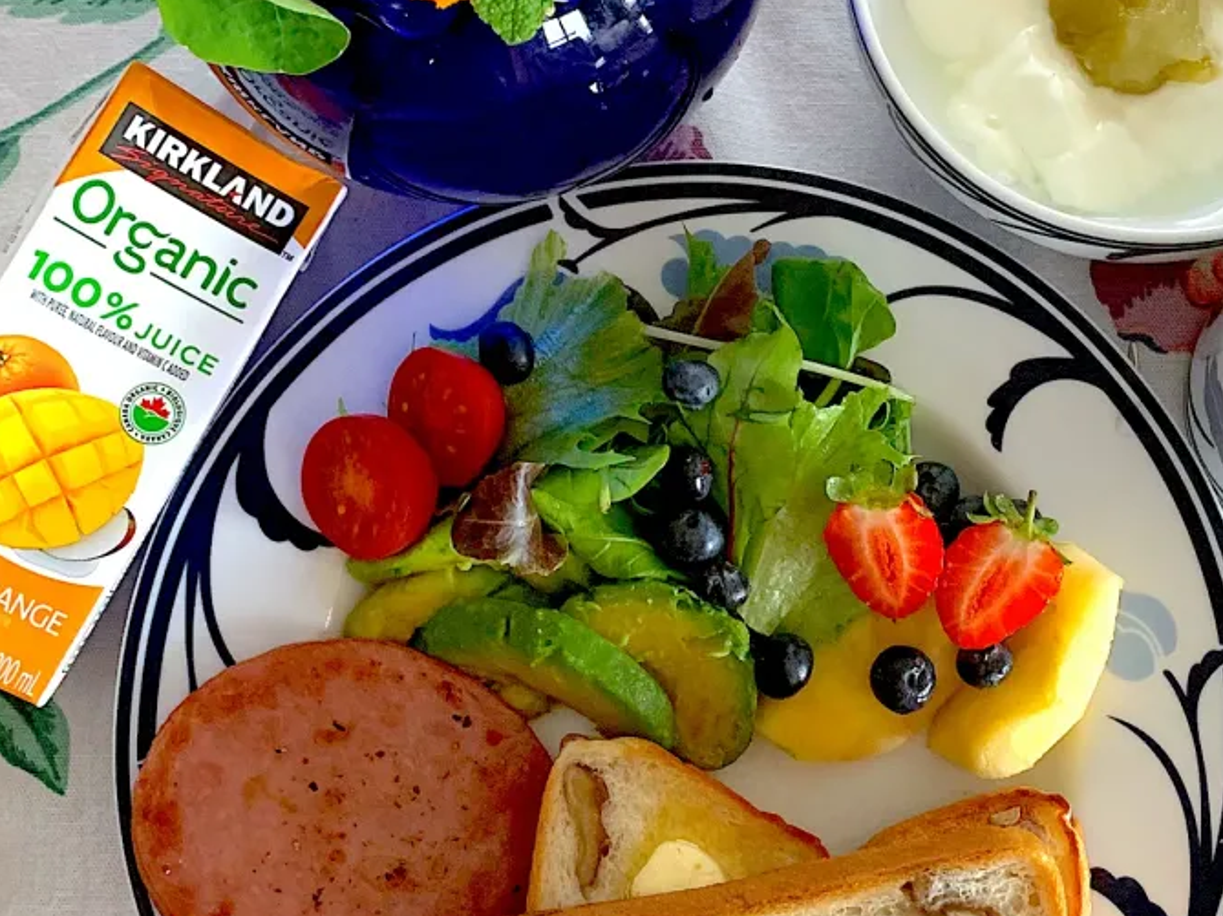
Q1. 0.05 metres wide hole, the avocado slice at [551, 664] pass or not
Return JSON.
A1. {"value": true}

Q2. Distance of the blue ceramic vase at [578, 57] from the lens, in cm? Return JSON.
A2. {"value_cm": 48.0}

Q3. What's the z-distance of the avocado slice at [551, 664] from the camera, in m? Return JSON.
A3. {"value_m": 0.557}

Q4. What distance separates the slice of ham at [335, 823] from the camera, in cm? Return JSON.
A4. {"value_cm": 56.8}

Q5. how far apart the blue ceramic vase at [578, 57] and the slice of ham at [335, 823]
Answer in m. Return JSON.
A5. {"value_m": 0.199}

